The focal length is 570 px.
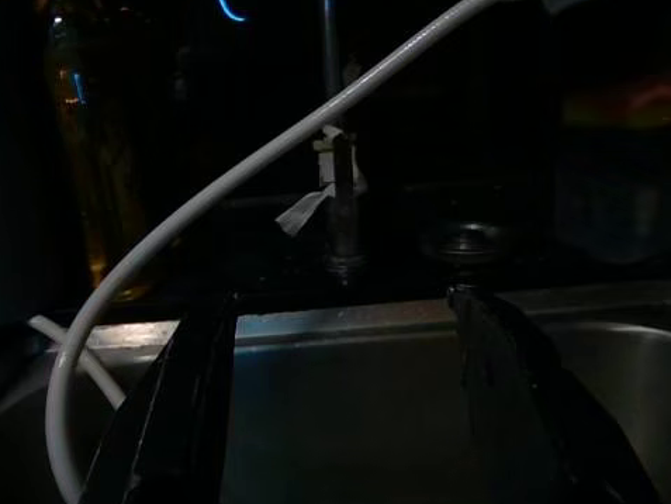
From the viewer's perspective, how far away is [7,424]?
384 millimetres

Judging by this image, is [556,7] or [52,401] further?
[556,7]

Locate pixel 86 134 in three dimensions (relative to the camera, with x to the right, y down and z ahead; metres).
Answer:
(-0.187, -0.089, 0.413)

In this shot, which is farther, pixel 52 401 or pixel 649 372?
pixel 649 372

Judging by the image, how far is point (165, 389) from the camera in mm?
77

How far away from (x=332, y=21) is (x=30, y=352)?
34.7cm

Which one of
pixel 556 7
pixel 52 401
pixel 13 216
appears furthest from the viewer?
pixel 13 216

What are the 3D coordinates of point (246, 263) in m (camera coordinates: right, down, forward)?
(-0.080, 0.010, 0.514)

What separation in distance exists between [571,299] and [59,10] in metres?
0.443

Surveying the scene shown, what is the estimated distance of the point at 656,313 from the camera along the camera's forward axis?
0.443 meters

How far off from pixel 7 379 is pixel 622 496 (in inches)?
17.60

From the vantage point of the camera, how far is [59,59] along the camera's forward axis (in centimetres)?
39.5

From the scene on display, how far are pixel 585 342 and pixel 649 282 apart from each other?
72mm

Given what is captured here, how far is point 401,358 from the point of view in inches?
17.51

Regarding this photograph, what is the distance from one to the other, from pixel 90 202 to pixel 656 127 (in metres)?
0.429

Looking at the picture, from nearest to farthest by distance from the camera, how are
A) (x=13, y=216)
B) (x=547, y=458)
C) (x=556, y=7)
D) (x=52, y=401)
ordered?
(x=547, y=458)
(x=52, y=401)
(x=556, y=7)
(x=13, y=216)

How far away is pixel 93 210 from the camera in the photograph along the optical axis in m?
0.437

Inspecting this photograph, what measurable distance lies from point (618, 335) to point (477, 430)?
1.268ft

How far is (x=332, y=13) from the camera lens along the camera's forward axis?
41.2 centimetres

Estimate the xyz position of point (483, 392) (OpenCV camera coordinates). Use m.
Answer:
(0.025, 0.023, 0.096)

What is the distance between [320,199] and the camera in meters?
0.448

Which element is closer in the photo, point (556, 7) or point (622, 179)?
point (556, 7)

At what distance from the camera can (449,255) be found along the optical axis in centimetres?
48.5
